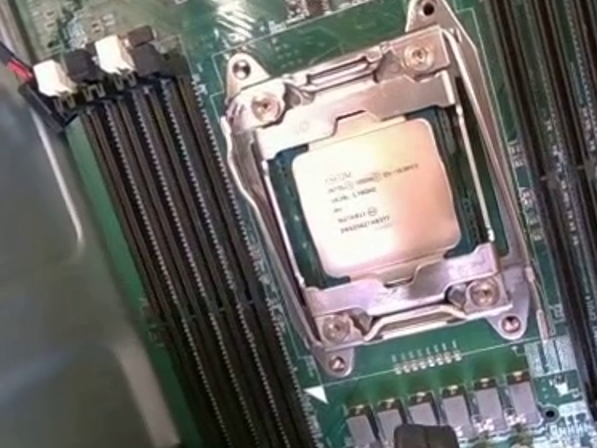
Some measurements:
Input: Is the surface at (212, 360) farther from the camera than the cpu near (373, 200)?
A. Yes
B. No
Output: A
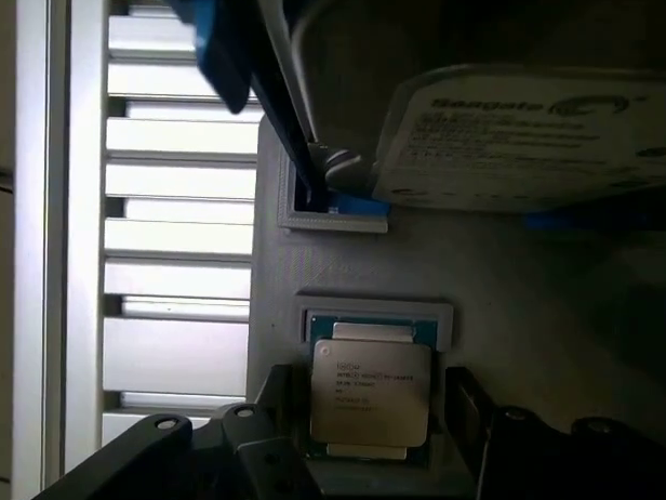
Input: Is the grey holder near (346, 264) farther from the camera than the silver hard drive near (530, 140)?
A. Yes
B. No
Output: A
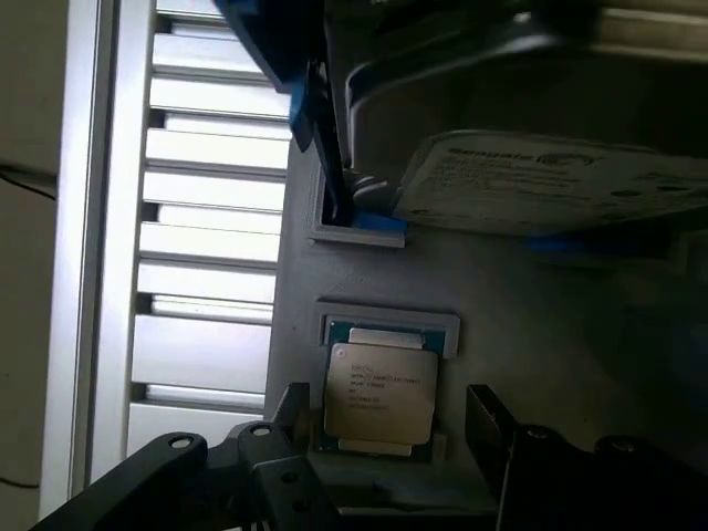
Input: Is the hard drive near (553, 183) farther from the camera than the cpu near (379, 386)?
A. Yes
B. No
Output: B
